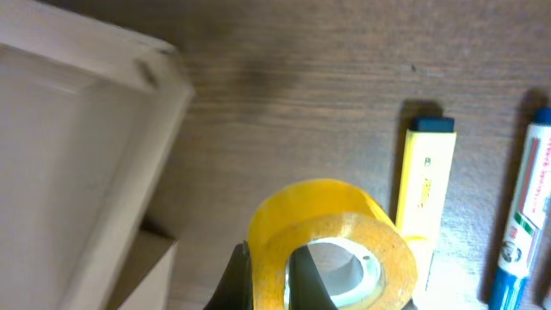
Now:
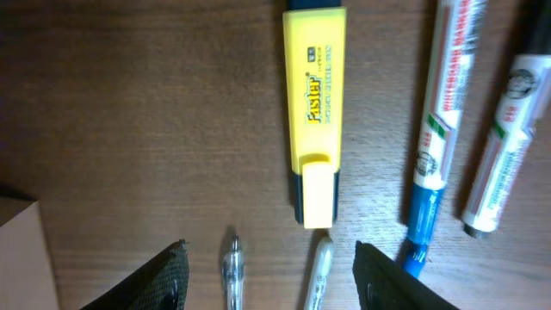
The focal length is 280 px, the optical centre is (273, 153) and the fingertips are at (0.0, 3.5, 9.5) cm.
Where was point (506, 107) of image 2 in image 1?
out of view
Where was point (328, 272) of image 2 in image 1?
out of view
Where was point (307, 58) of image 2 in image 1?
[424, 163]
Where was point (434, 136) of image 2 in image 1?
[520, 230]
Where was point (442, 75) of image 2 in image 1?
[530, 185]
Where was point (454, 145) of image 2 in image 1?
[538, 240]
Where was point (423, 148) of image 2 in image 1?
[509, 238]
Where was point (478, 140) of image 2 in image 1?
out of view
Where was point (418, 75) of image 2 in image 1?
[506, 181]
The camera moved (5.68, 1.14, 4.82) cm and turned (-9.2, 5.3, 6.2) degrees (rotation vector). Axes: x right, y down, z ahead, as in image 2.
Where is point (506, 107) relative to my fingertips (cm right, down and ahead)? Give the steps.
Match in image 1: out of view, so can't triangulate
Depth by eye ~ 13.1 cm
Right of the camera ~ 11.1 cm
Down from the camera ~ -2.2 cm
From the fingertips = (right, down, depth) - fingertips = (11.1, -2.2, 13.1) - (0.0, 3.5, 9.5) = (11.1, -5.7, 3.6) cm
Between the fingers? no
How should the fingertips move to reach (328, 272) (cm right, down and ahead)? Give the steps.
Match in image 1: out of view, so can't triangulate
Depth by eye ~ 18.2 cm
Right of the camera = (x - centre x) * depth / focal length = (328 - 273) * 18.2 / 280 = 3.6 cm
Down from the camera = (y - centre y) * depth / focal length = (272 - 153) * 18.2 / 280 = 7.7 cm
From the fingertips = (right, down, depth) - fingertips = (3.6, 7.7, 18.2) - (0.0, 3.5, 9.5) = (3.6, 4.2, 8.7) cm
Between the fingers? no
